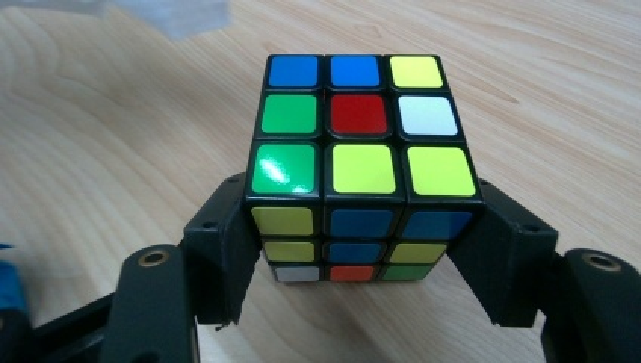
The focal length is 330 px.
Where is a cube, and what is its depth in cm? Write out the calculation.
Pixel: (363, 159)
Opposite edges: (248, 168), (472, 168)
Size in pixels = 472 - 248 = 224 px
Physical size ≈ 5.0 cm
Depth = focal length · physical size / size in pixels = 330 · 5.0 / 224 = 7.4 cm
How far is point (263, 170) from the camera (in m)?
0.073
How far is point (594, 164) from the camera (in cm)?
15.1
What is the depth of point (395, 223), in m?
0.075
